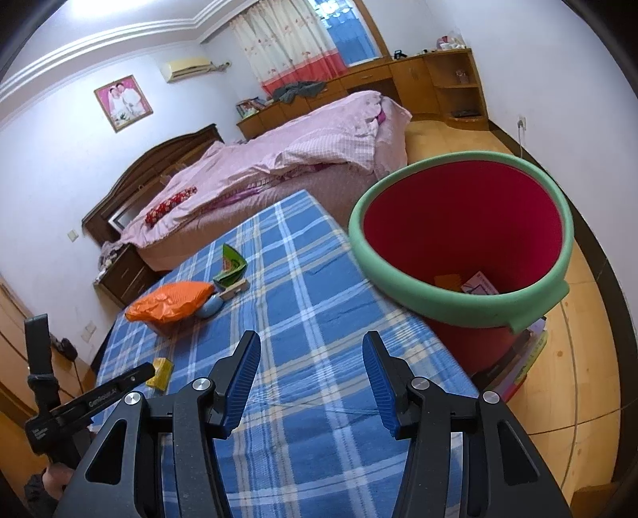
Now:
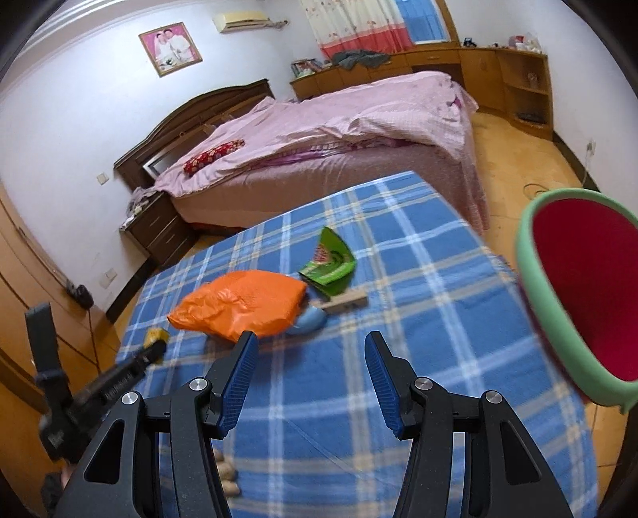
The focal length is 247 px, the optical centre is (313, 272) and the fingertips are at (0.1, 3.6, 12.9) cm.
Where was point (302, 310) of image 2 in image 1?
[207, 300]
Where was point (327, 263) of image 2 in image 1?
[230, 269]
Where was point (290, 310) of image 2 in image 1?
[196, 298]
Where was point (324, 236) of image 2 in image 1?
[224, 250]
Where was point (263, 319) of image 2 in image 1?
[179, 305]
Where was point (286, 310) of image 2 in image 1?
[193, 298]
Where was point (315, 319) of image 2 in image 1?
[215, 304]
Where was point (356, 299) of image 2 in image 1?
[239, 285]
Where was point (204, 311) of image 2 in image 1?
[146, 306]
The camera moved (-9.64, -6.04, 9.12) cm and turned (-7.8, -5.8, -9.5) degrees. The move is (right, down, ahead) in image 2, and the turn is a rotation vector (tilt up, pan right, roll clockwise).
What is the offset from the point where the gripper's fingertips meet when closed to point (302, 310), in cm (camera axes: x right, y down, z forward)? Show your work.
Match in image 1: (207, 300)
Lens distortion: too large to triangulate
Estimated depth ~ 21.8 cm
Right of the camera = (x - centre x) * depth / focal length = (302 - 313) * 21.8 / 247 = -1.0 cm
Down from the camera = (y - centre y) * depth / focal length = (310 - 272) * 21.8 / 247 = 3.4 cm
Offset = (right, down, depth) - fingertips = (-1.0, 3.4, 21.8) - (0.1, 3.6, 12.9) = (-1.1, -0.2, 8.9) cm
Is that point where the fingertips would close? no
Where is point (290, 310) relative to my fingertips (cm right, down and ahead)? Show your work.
Match in image 1: (196, 298)
Lens distortion: too large to triangulate
Estimated depth ~ 20.2 cm
Right of the camera = (x - centre x) * depth / focal length = (290 - 313) * 20.2 / 247 = -1.9 cm
Down from the camera = (y - centre y) * depth / focal length = (310 - 272) * 20.2 / 247 = 3.1 cm
Offset = (right, down, depth) - fingertips = (-1.9, 3.1, 20.2) - (0.1, 3.6, 12.9) = (-2.0, -0.5, 7.3) cm
Is that point where the fingertips would close? no
